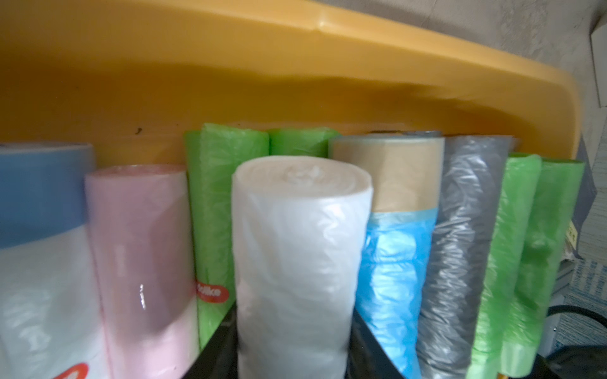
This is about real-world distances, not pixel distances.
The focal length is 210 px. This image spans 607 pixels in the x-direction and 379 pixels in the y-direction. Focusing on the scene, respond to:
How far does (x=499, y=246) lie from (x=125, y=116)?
0.689ft

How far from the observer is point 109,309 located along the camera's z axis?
8.8 cm

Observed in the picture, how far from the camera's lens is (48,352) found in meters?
0.078

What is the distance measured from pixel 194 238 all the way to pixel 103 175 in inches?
1.64

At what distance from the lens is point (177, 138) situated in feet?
0.382

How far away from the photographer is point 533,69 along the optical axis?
4.29 inches

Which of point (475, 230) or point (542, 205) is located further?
point (542, 205)

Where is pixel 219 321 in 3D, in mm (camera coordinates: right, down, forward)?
(-36, 63, 103)

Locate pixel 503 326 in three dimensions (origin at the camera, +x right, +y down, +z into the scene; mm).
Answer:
(131, 84, 132)

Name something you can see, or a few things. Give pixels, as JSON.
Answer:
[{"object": "white roll", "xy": [296, 245]}]

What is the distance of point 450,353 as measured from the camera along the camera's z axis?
108 millimetres

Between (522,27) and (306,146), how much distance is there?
29.3 centimetres

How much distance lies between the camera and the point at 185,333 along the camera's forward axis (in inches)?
4.11

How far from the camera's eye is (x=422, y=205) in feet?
0.271

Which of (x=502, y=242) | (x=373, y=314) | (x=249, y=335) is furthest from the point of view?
(x=502, y=242)

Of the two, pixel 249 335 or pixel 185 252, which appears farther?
pixel 185 252

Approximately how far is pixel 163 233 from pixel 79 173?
3.6 centimetres

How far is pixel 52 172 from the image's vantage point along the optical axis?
7.3 centimetres
